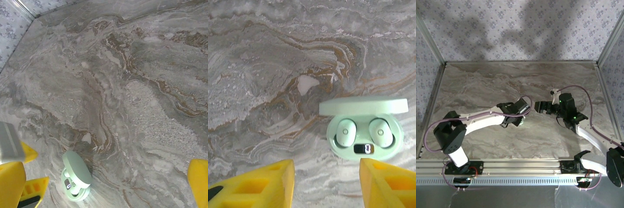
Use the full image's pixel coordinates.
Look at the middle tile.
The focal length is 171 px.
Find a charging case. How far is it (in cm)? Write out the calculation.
Pixel: (364, 145)
Opposite edges: (327, 128), (401, 128)
Apparent size = 401 - 327 = 74 px
Physical size ≈ 5.8 cm
Depth = focal length · physical size / apparent size = 171 · 5.8 / 74 = 13.4 cm
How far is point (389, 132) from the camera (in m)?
0.128
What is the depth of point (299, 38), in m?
0.165
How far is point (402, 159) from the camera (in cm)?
14.4
